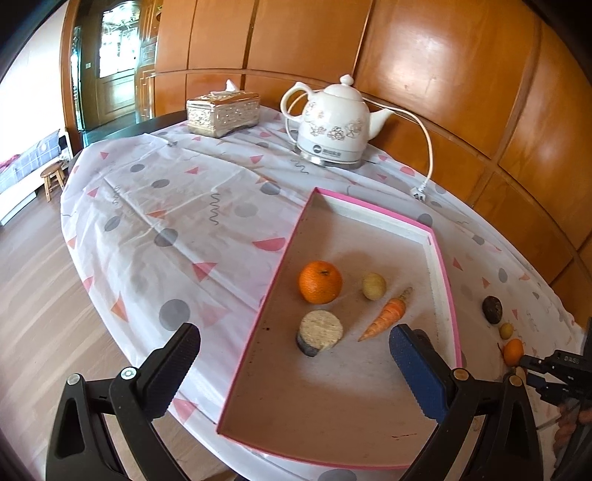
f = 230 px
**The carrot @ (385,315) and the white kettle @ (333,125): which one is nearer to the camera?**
The carrot sits closer.

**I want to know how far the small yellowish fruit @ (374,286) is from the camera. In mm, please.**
Roughly 210mm from the viewpoint.

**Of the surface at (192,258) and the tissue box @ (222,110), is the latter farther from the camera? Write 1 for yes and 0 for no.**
1

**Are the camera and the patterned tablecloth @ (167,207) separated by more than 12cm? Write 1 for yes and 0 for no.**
1

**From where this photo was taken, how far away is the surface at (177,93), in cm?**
It's about 76.0cm away.

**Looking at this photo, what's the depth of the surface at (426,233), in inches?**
Around 11.5in.

